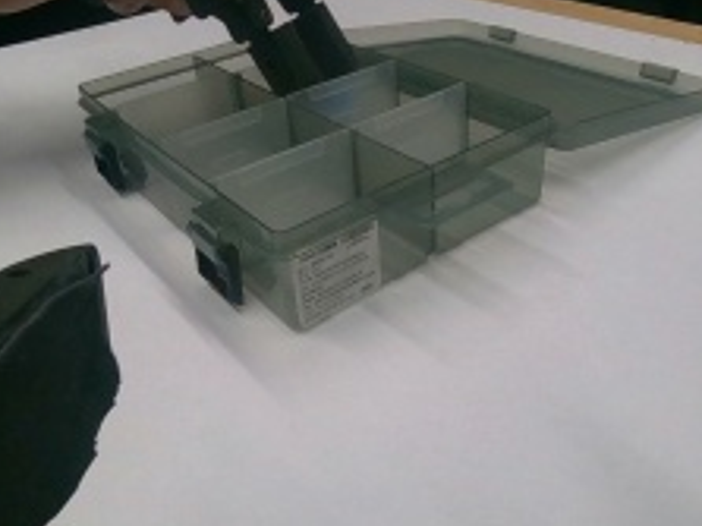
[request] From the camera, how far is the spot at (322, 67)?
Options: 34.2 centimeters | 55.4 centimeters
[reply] 34.2 centimeters
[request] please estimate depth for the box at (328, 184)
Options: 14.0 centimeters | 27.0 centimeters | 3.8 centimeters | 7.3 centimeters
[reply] 27.0 centimeters
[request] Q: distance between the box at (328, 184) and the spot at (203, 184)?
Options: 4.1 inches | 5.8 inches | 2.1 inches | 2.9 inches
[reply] 2.1 inches
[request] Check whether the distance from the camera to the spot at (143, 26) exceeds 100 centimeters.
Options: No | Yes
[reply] No
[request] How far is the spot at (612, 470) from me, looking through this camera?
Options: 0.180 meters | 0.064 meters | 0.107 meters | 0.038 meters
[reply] 0.180 meters
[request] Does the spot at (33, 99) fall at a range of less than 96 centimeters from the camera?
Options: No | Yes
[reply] Yes
